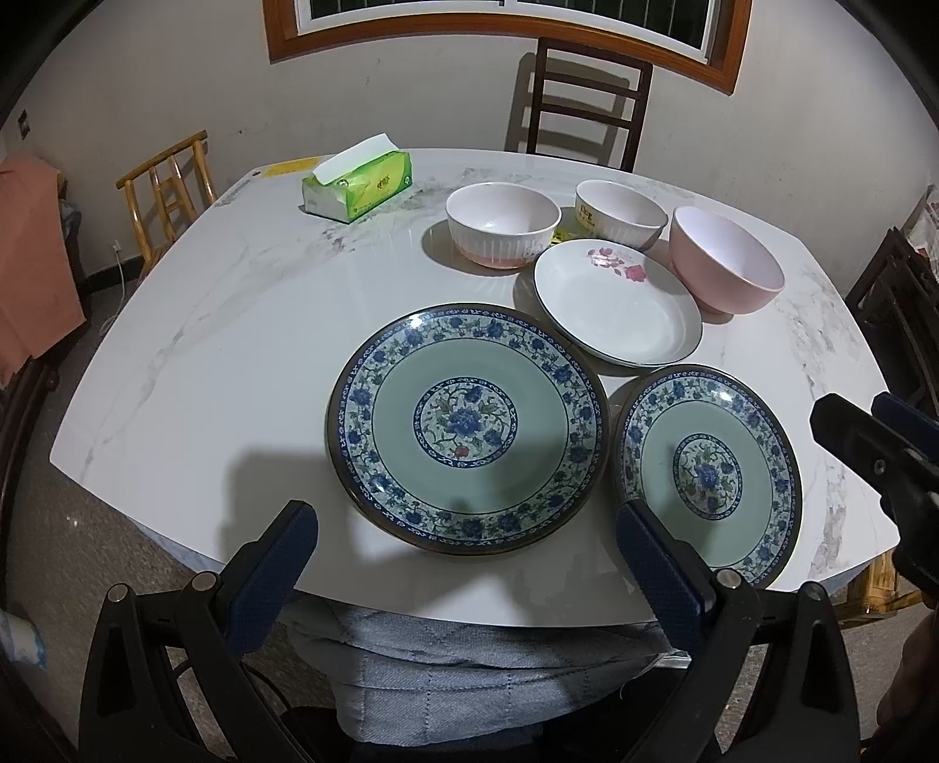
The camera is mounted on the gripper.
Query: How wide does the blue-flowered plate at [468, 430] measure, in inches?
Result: 7.7 inches
